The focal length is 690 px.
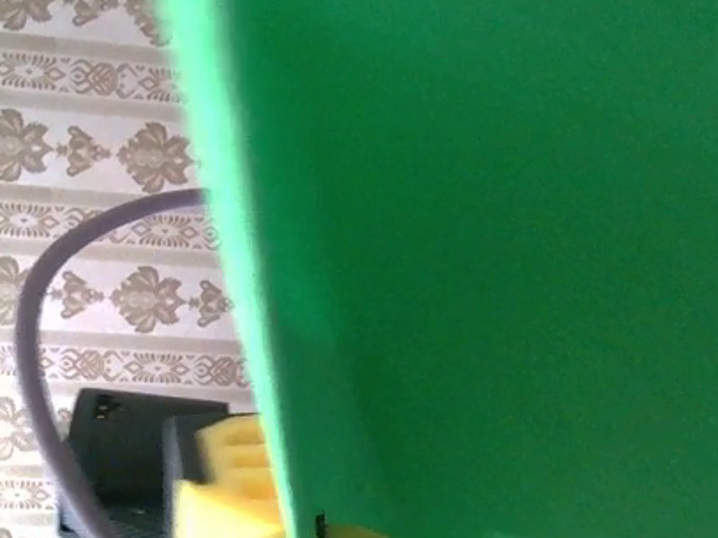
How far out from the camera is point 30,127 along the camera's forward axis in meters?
0.636

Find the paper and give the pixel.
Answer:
(537, 228)

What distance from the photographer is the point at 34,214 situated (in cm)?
64.4

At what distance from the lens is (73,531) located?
233mm

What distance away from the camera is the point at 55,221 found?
0.648 metres

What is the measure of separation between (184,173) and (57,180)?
0.121 m

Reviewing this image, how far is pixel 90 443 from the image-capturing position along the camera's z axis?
0.774 ft

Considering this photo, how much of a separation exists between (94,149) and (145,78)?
0.273 feet

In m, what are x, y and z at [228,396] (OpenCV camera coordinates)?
(-0.135, 0.131, 0.700)

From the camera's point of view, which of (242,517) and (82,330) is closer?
(242,517)

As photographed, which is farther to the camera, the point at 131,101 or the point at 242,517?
the point at 131,101

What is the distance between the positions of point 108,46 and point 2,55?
97 millimetres

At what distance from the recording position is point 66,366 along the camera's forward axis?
0.664 metres

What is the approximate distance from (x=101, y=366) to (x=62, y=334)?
0.049 metres

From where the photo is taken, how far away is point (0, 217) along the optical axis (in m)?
0.637

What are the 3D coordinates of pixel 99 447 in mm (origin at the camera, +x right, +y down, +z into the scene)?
(-92, 63, 237)

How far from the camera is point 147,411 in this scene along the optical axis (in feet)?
0.830
